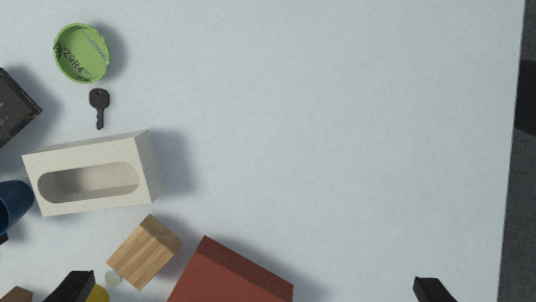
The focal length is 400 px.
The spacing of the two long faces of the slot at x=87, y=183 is 3 cm.
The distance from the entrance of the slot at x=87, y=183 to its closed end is 3 cm.
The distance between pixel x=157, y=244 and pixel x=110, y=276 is 9 cm.
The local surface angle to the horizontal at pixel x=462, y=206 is 0 deg.
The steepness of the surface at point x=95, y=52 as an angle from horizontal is 0 deg.
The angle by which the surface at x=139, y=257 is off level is 0 deg.
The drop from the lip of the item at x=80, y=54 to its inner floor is 1 cm.
